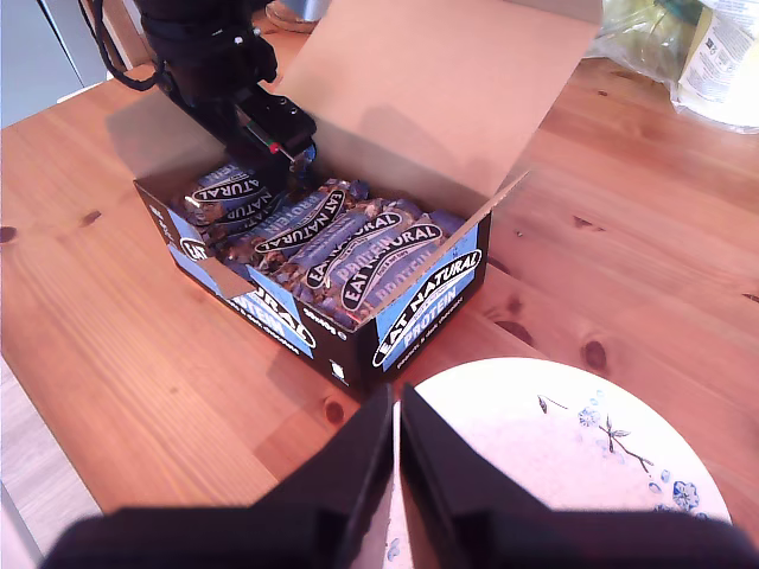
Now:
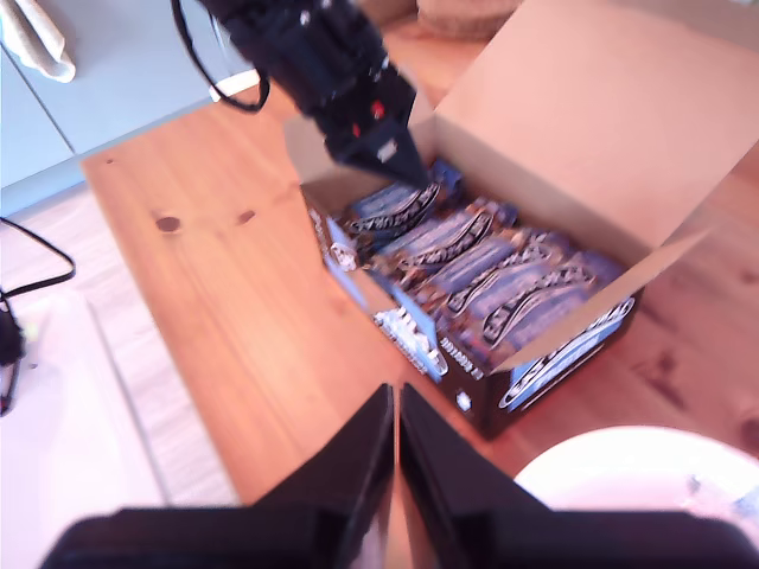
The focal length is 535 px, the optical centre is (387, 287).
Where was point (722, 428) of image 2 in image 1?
[566, 354]
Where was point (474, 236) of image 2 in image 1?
[329, 213]
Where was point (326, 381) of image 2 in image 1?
[191, 371]
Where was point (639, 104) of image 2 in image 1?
[462, 69]
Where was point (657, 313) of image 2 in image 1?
[504, 263]
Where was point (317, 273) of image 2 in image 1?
[171, 266]
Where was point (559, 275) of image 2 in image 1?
[409, 235]
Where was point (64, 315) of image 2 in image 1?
out of view
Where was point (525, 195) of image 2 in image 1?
[374, 165]
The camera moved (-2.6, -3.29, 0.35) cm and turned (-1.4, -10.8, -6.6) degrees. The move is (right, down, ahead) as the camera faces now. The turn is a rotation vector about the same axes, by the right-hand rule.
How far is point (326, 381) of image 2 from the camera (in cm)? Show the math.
Match in image 1: (191, 371)
Lens distortion: small
Corrected for the turn = (191, 371) rotated by (1.4, 10.8, 6.6) degrees = (292, 338)
Shift in y = 338 - 381 = -43 px
Pixels from centre = 338 - 287 = 51 px
Depth = (focal length × move down - pixels from centre × move ahead) / shift = (535 × (-3.29) - 51 × 0.35) / (-43) = (-1760.15 - 17.85) / (-43) = -1778 / (-43) = 41.3 cm
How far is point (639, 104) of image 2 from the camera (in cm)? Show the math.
Match in image 1: (462, 69)
Lens distortion: small
Corrected for the turn = (462, 69) rotated by (1.4, 10.8, 6.6) degrees = (598, 59)
Shift in y = 59 - 104 = -45 px
Pixels from centre = 59 - 287 = -228 px
Depth = (focal length × move down - pixels from centre × move ahead) / shift = (535 × (-3.29) - (-228) × 0.35) / (-45) = (-1760.15 - (-79.8)) / (-45) = -1680.35 / (-45) = 37.3 cm
